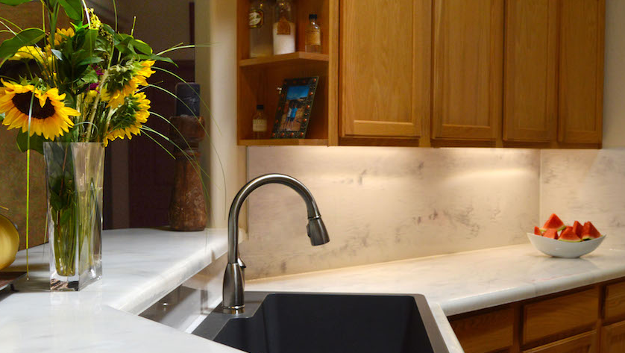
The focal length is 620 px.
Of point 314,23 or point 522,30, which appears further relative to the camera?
point 522,30

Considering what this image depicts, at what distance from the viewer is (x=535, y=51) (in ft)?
8.85

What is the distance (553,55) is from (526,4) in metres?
0.30

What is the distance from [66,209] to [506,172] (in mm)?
2434

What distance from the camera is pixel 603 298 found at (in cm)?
247

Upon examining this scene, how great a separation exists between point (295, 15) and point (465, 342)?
3.88 ft

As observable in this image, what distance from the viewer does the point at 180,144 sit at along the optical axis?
6.50ft

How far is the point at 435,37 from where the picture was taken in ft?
7.47

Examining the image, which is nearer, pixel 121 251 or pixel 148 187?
pixel 121 251

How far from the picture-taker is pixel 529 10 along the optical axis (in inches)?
105

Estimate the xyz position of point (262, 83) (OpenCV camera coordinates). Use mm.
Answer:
(-170, -319, 2147)

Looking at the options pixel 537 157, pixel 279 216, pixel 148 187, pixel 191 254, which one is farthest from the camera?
pixel 537 157

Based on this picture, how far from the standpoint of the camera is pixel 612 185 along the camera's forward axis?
9.89 feet

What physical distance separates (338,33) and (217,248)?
78cm

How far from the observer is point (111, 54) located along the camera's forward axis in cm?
110

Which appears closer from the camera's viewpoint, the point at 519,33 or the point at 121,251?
the point at 121,251

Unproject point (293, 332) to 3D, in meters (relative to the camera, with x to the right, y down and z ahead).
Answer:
(-0.05, 0.44, 1.74)

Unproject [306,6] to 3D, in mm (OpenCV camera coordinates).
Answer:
(-18, -549, 2033)

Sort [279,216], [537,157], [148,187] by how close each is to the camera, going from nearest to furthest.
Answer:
1. [148,187]
2. [279,216]
3. [537,157]

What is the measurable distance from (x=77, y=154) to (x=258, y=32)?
3.55 feet

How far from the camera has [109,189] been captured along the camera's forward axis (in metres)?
1.73

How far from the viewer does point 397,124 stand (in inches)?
84.6

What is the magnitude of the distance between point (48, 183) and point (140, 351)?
0.54 meters
